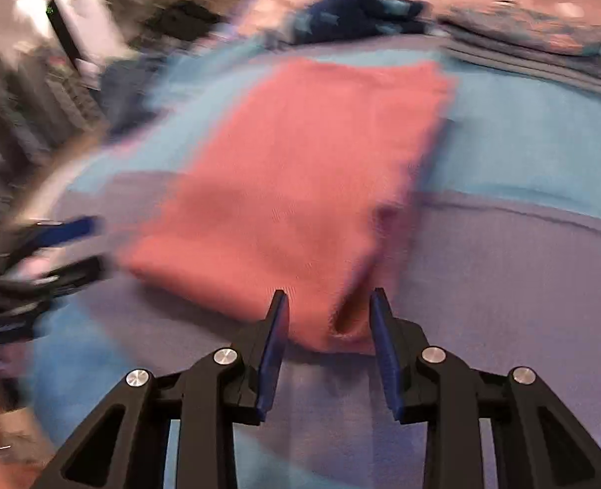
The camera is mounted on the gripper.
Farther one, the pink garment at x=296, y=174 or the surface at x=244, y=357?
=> The pink garment at x=296, y=174
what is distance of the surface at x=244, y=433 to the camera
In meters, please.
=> 0.131 m
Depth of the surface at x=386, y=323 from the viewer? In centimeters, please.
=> 9.6 cm
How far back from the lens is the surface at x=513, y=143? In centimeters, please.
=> 17.8 cm
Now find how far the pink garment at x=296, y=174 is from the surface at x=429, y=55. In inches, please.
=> 10.2 in
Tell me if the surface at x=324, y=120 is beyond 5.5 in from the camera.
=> Yes
